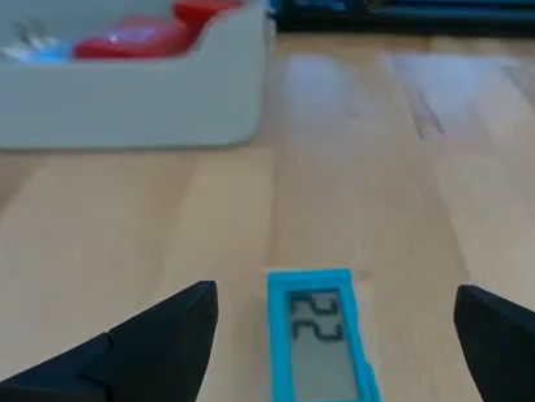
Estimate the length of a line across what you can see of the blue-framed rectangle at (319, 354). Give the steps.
Real size ~ 3.2 cm
Endpoints: (271, 359), (362, 350)
Apparent size = sqrt((362 - 271)**2 + (359 - 350)**2) = 91 px
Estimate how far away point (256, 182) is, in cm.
24.2
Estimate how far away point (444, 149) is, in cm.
27.1
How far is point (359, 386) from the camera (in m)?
0.141
